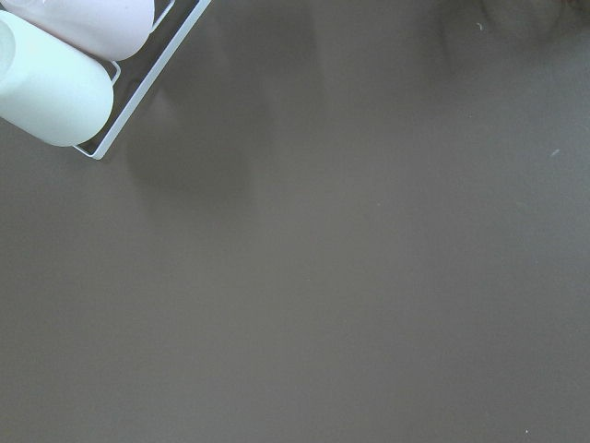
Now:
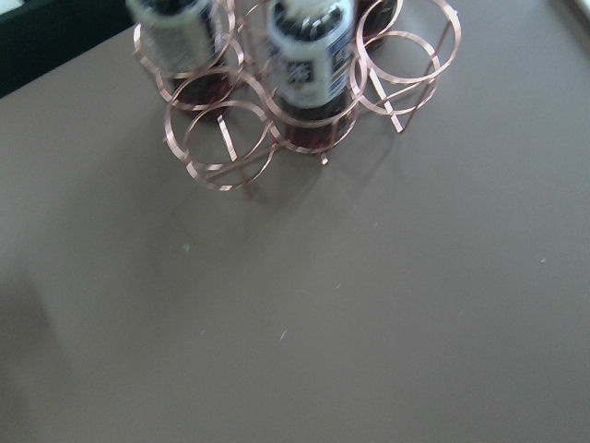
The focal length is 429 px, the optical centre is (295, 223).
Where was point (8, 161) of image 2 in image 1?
out of view
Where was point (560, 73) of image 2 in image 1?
out of view
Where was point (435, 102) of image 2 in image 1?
out of view
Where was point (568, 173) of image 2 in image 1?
out of view
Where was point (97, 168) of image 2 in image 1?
out of view
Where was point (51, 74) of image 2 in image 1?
out of view
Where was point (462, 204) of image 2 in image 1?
out of view
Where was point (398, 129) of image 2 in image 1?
out of view
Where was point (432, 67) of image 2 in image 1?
out of view
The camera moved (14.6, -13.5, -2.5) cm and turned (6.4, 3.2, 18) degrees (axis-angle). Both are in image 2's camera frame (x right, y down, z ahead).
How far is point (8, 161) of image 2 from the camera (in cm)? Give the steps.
Match in image 1: out of view, so can't triangulate
Depth by eye ≈ 46.8 cm
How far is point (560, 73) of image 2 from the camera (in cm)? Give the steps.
Match in image 1: out of view, so can't triangulate
Depth by eye ≈ 46.0 cm
